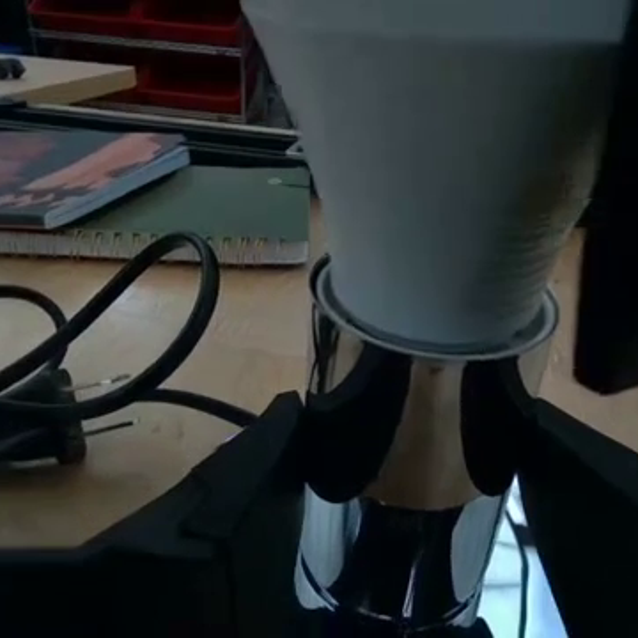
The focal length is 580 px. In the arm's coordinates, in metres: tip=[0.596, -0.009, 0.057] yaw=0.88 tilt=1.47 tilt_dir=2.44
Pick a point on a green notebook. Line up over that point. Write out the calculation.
Green notebook: pixel (240, 206)
Going straight down, the gripper lands at: (376, 616)
Gap right in the image ≈ -0.073 m
Gap up in the image ≈ 0.216 m
Image right, in the arm's axes = (cos(yaw), sin(yaw)) = (cos(0.88), sin(0.88)) = (0.637, 0.771)
Image up, in the arm's axes = (-sin(yaw), cos(yaw)) = (-0.771, 0.637)
Move = gap right × image right + gap up × image up = -0.073 × (0.637, 0.771) + 0.216 × (-0.771, 0.637) = (-0.213, 0.081) m
Goal = tip + move = (0.596, -0.009) + (-0.213, 0.081) = (0.383, 0.072) m
Distance to move = √((-0.213)² + 0.081²) = 0.228 m
Lined up already (within 0.02 m)? 0.228 ≥ 0.02, so no
